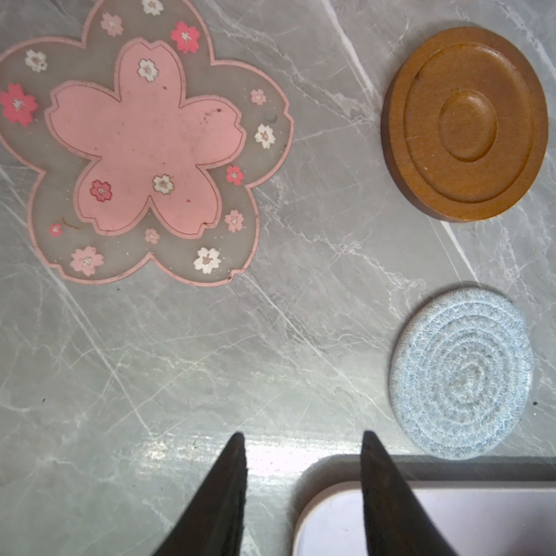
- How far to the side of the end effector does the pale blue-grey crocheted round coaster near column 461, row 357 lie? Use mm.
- right by 106 mm
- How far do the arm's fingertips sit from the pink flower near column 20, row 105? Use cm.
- ~20.7 cm
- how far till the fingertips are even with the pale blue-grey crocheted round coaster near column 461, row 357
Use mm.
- ~98 mm
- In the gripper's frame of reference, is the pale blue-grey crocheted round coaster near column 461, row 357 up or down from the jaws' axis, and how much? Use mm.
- down by 52 mm
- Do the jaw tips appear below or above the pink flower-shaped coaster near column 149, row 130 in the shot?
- below
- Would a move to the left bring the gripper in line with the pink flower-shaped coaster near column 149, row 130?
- yes
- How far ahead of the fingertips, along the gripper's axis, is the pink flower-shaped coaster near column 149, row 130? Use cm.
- ~12.5 cm
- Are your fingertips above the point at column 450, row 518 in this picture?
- yes
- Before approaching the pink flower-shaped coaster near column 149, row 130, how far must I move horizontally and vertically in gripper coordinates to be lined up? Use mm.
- left by 82 mm and up by 76 mm
